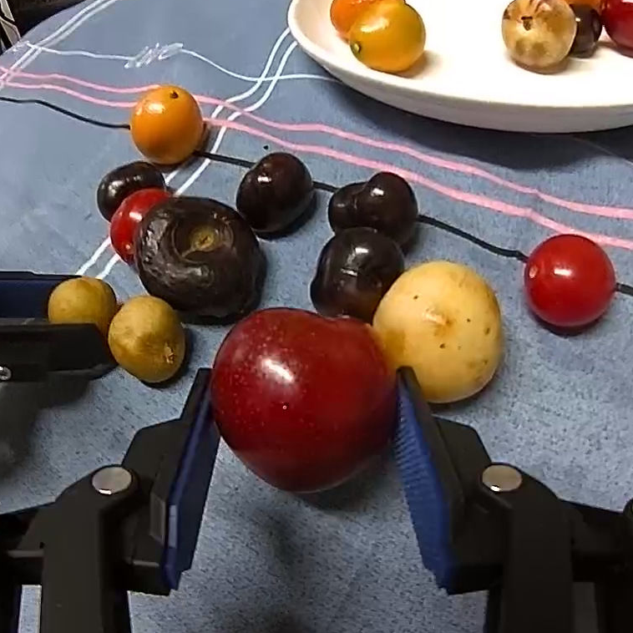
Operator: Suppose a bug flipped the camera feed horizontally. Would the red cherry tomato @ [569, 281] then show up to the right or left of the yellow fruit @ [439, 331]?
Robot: Left
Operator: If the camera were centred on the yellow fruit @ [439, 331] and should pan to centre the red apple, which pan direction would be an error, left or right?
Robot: Right
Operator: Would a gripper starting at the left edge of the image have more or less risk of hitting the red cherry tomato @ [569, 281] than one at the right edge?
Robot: Less
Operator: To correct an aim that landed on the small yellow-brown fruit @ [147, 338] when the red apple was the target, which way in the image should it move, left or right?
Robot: Right
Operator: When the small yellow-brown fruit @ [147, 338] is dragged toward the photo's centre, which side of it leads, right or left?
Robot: Right
